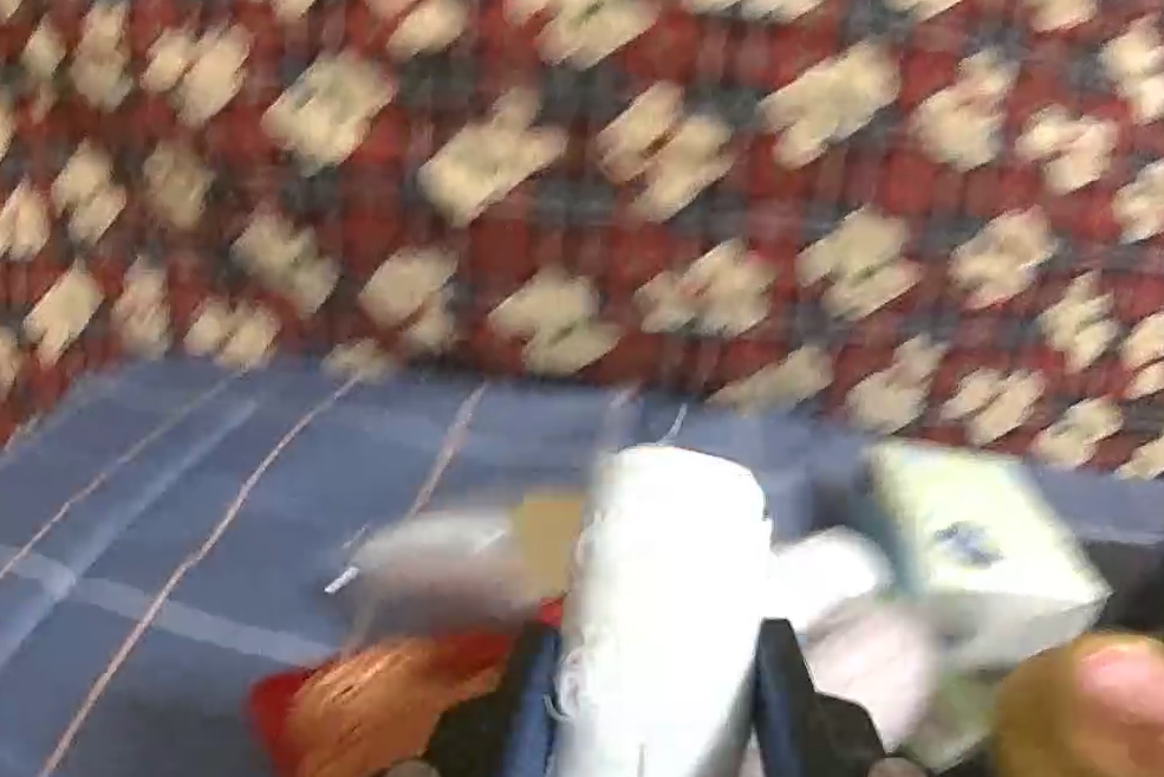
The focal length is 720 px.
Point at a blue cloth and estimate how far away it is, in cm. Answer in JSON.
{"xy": [166, 491], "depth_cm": 31.3}
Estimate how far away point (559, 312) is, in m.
0.459
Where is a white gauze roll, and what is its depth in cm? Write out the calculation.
Location: (664, 609)
Edge pixels: (556, 681), (749, 709)
Apparent size = √((749 − 556)² + (709 − 681)²) = 195 px
Real size ≈ 3.0 cm
Distance from the camera = focal length × real size / apparent size = 720 × 3.0 / 195 = 11.1 cm
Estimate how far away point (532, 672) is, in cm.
10.2
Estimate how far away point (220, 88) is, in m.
0.355
